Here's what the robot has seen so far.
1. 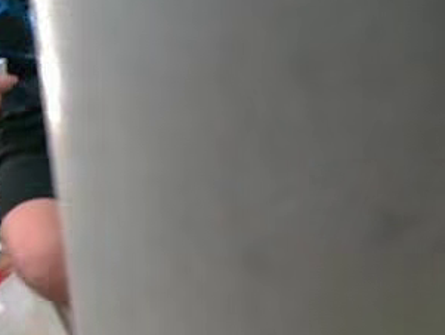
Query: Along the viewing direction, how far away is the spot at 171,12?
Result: Estimated at 4.5 cm.
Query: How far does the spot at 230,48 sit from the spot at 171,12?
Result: roughly 0.5 cm
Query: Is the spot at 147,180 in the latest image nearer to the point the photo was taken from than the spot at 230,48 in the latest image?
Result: No.
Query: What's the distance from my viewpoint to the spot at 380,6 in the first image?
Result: I'd say 3.9 cm.
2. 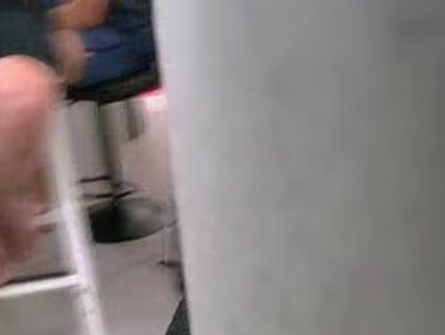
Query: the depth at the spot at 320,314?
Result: It's roughly 5.4 cm from the lens.
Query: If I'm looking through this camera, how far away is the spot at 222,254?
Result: Roughly 6.0 cm.
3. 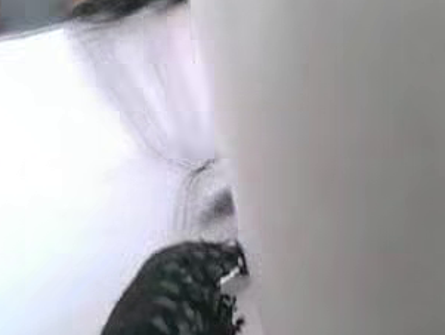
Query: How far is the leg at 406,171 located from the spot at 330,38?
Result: Around 1.3 cm, point to point.
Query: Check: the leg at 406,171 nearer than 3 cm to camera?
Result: No.
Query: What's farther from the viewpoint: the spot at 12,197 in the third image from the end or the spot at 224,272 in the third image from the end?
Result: The spot at 12,197 in the third image from the end.
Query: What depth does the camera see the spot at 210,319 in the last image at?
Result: Maybe 7.3 cm.
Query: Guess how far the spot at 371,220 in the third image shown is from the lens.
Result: The depth is 5.2 cm.
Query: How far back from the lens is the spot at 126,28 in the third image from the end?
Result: About 6.5 cm from the camera.
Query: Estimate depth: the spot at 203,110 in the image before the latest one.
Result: Approximately 6.3 cm.
